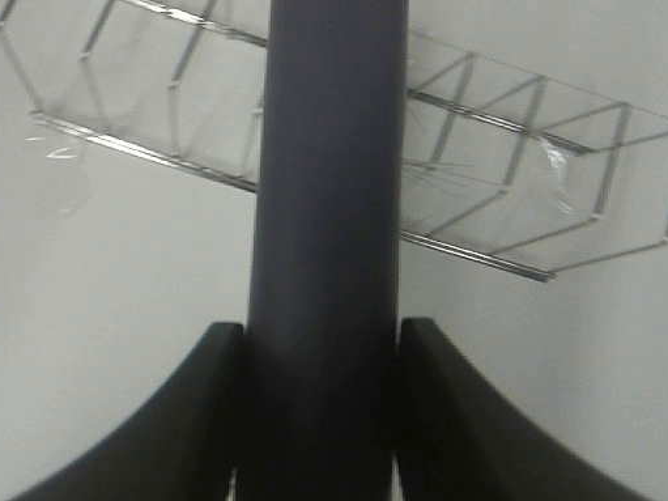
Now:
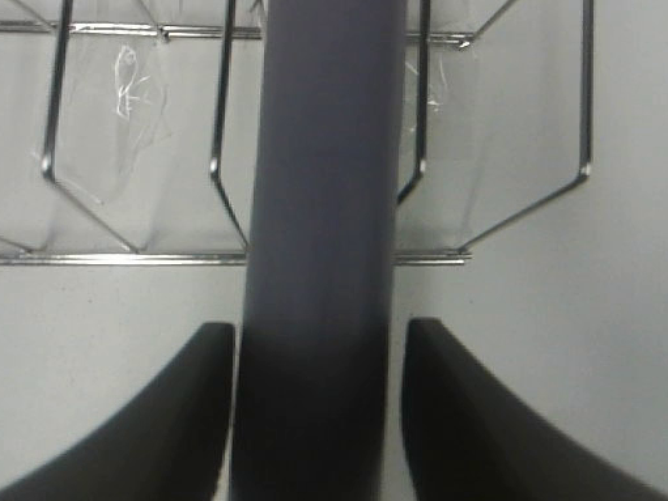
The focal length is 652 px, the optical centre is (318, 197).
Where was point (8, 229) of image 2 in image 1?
hidden
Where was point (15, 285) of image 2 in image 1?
hidden
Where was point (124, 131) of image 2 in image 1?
hidden
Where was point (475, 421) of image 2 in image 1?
on the gripper
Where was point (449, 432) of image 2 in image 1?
on the gripper
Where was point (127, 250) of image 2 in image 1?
hidden
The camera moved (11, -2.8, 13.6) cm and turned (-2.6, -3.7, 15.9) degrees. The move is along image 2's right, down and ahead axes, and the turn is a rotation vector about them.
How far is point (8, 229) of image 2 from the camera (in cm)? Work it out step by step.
Same point in image 1: hidden, so can't triangulate
Depth ≈ 22.7 cm
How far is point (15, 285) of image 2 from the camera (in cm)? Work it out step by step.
Same point in image 1: hidden, so can't triangulate
Depth ≈ 22.4 cm
